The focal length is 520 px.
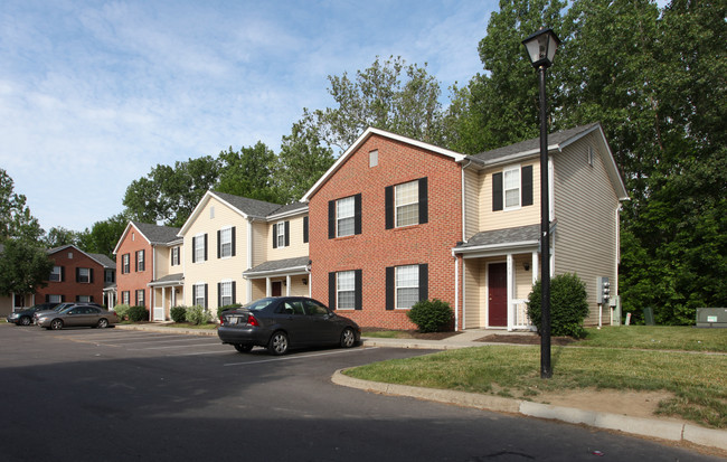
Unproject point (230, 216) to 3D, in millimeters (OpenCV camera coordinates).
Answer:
(-7606, -834, 30094)

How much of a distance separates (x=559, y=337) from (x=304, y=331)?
6.85 m

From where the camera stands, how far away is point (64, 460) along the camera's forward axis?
16.1 feet

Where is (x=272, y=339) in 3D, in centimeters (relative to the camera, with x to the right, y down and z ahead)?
(-233, 277, 1338)

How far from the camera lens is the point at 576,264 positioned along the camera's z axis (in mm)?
17859

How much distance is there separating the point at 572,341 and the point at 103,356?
1265 cm

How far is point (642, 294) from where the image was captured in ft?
77.2

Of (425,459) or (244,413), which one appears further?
(244,413)

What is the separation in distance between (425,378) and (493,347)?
4.47 m

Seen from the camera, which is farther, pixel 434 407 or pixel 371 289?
pixel 371 289

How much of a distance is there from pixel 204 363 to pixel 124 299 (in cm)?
3503

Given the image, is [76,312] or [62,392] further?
[76,312]

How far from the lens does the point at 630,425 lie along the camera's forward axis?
597 centimetres

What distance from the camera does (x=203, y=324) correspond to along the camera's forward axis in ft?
96.2

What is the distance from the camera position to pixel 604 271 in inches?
788

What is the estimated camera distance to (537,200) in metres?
17.0

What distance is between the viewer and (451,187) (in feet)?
60.0

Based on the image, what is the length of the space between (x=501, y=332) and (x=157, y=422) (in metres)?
12.1

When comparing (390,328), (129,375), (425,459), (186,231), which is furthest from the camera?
(186,231)

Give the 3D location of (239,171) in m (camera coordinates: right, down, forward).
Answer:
(-15.64, -7.50, 66.38)

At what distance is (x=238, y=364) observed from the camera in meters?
12.1

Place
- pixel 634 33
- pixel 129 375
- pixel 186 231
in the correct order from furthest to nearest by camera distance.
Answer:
pixel 186 231
pixel 634 33
pixel 129 375

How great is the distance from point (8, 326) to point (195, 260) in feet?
55.5
